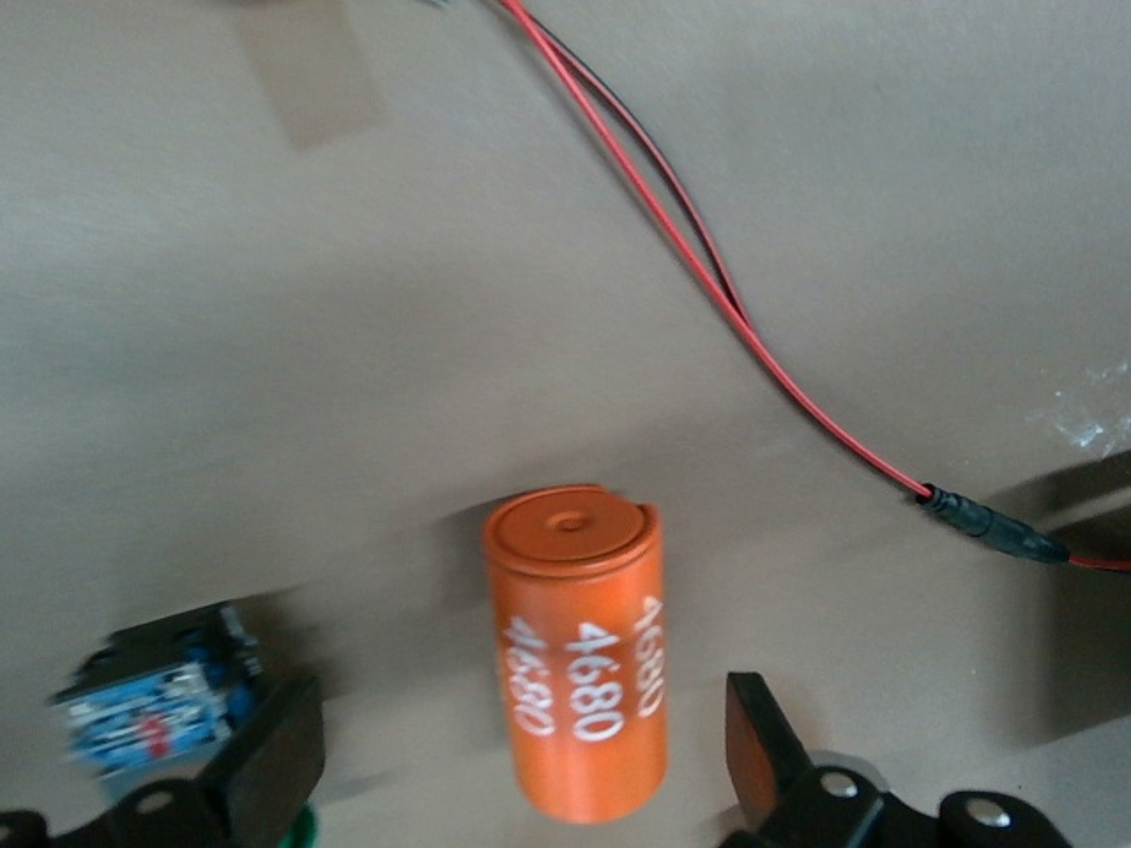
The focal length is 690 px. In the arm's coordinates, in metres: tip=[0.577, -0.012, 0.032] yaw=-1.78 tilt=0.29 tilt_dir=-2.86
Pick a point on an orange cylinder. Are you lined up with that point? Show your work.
Orange cylinder: at (585, 665)
Going straight down, the gripper lands at: (526, 679)
Gap right in the picture ≈ 0.014 m
Gap up in the picture ≈ 0.005 m
Picture right, in the arm's axes = (cos(yaw), sin(yaw)) = (cos(-1.78), sin(-1.78)) = (-0.208, -0.978)
Picture up, in the arm's axes = (-sin(yaw), cos(yaw)) = (0.978, -0.208)
Move = gap right × picture right + gap up × picture up = 0.014 × (-0.208, -0.978) + 0.005 × (0.978, -0.208) = (0.002, -0.015) m
Goal = tip + move = (0.577, -0.012) + (0.002, -0.015) = (0.579, -0.027) m
Distance to move = √(0.002² + (-0.015)²) = 0.015 m
Lined up (within 0.02 m)? 0.015 < 0.02, so yes
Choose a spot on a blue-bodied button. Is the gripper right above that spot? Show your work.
Blue-bodied button: at (152, 709)
Going straight down, the gripper lands at: (526, 679)
Gap right in the picture ≈ -0.092 m
Gap up in the picture ≈ -0.005 m
Picture right, in the arm's axes = (cos(yaw), sin(yaw)) = (cos(-1.78), sin(-1.78)) = (-0.208, -0.978)
Picture up, in the arm's axes = (-sin(yaw), cos(yaw)) = (0.978, -0.208)
Move = gap right × picture right + gap up × picture up = -0.092 × (-0.208, -0.978) + (-0.005) × (0.978, -0.208) = (0.014, 0.091) m
Goal = tip + move = (0.577, -0.012) + (0.014, 0.091) = (0.591, 0.079) m
Distance to move = √(0.014² + 0.091²) = 0.092 m
Lined up (within 0.02 m)? 0.092 ≥ 0.02, so no
